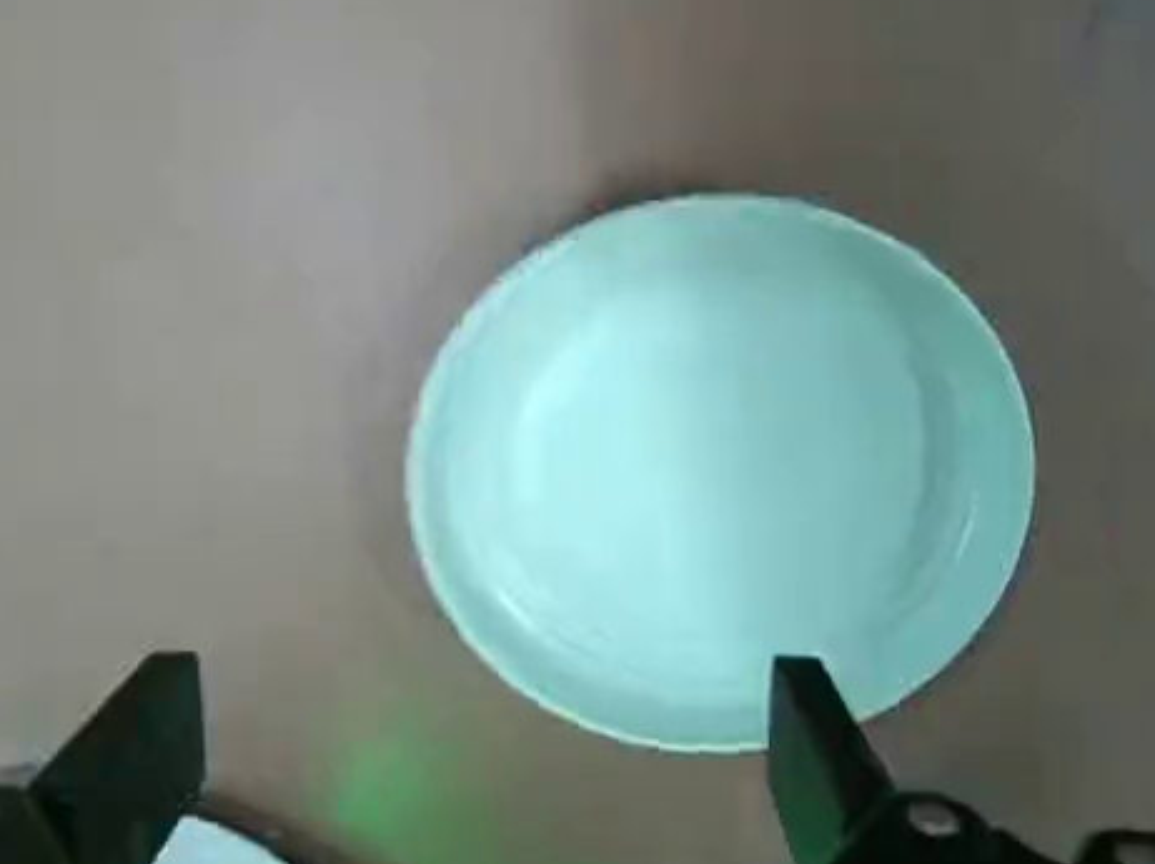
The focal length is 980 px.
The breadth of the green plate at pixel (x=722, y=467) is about 194 millimetres.
